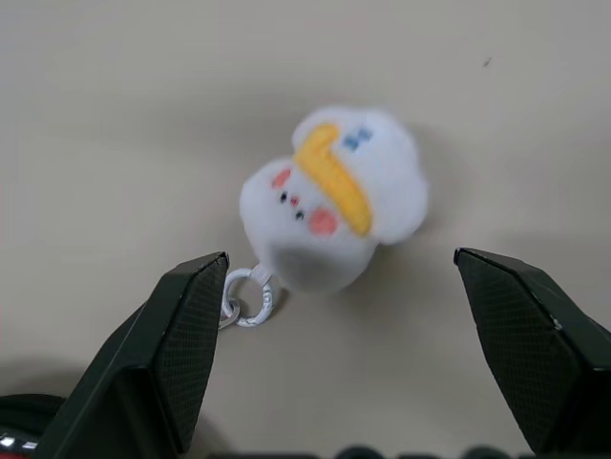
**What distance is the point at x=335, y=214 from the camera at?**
I'd estimate 12.1 centimeters.

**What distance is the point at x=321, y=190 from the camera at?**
I'd estimate 12.2 centimeters.

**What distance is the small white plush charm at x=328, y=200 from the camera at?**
I'd estimate 12.1 centimeters.

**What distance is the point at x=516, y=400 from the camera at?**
I'd estimate 7.7 centimeters.

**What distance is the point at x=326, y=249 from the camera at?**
I'd estimate 12.4 centimeters.

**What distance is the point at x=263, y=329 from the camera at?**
I'd estimate 14.8 centimeters.

